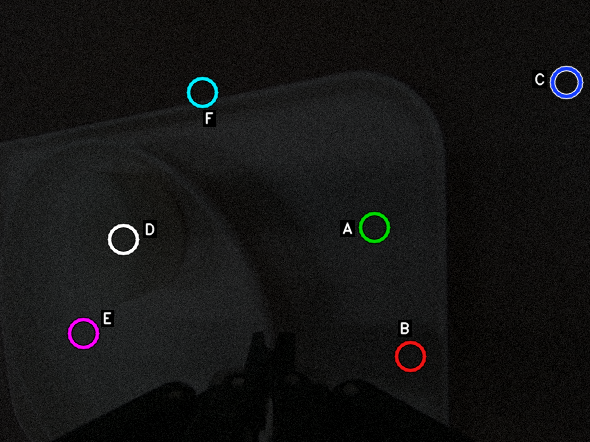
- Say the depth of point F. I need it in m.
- around 0.174 m
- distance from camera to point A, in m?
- around 0.143 m
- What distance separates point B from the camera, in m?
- around 0.143 m
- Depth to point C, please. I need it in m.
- around 0.114 m
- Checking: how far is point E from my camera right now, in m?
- around 0.227 m
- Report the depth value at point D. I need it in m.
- around 0.157 m
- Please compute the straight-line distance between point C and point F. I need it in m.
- around 0.148 m
